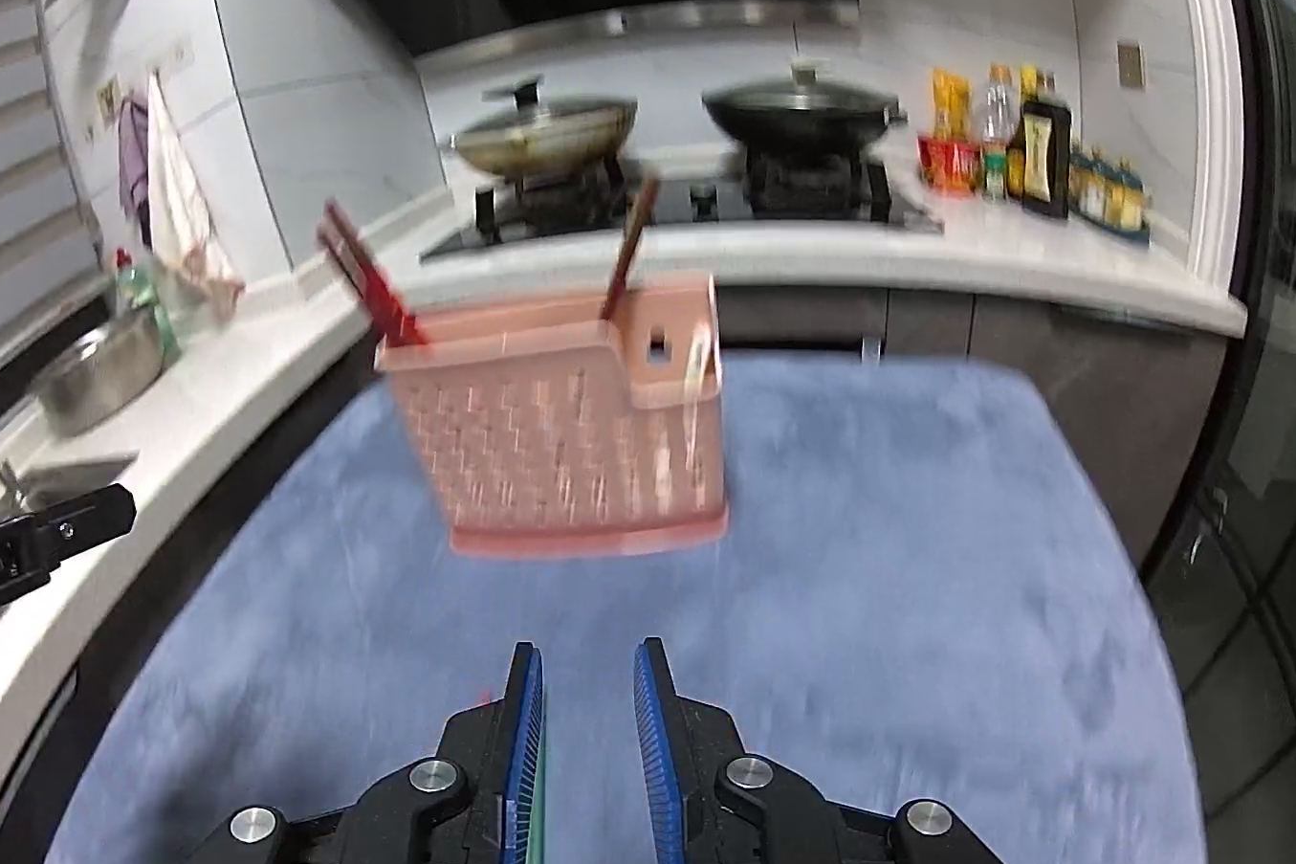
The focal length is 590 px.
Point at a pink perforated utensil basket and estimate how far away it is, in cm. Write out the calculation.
Pixel: (562, 432)
Opposite edges: (414, 448), (720, 404)
Size in the image = sqrt((720 - 414)^2 + (448 - 404)^2) = 309 px
Physical size: about 17.7 cm
Distance from the camera = focal length * physical size / size in the image = 590 * 17.7 / 309 = 33.8 cm
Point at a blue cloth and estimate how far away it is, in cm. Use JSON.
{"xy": [918, 609], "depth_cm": 29.1}
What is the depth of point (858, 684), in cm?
26.7
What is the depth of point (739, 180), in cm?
92.9
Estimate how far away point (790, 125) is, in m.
0.669
